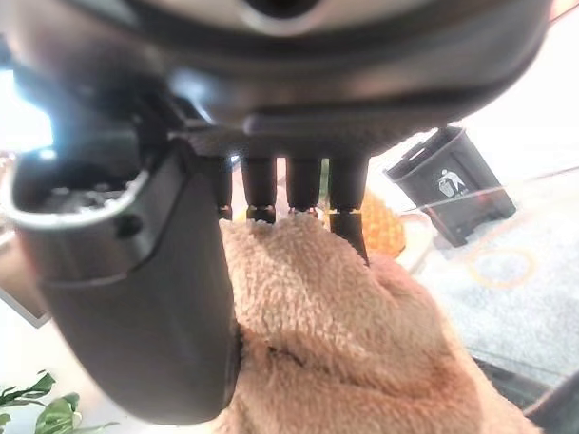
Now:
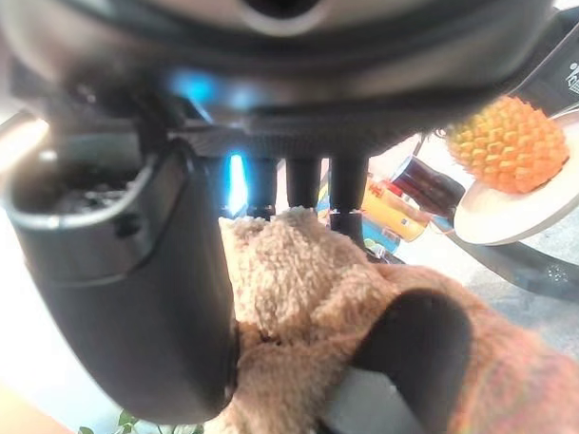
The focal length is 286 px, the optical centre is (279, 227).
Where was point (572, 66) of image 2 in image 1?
[443, 172]
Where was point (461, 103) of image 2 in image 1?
on the gripper
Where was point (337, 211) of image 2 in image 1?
on the gripper
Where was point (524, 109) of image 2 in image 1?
[380, 202]
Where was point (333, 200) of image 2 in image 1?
on the gripper
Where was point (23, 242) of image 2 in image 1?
on the gripper
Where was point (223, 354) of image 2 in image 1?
on the gripper
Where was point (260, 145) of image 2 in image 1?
on the gripper
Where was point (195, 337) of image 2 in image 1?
on the gripper
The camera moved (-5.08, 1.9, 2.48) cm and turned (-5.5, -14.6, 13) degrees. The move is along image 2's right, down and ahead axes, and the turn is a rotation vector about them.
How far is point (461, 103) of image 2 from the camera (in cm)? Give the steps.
Same point in image 1: it moves with the camera, so can't triangulate
Estimated depth: about 5.5 cm
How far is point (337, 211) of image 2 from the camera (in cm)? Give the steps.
Same point in image 1: it moves with the camera, so can't triangulate
Estimated depth: about 13.6 cm
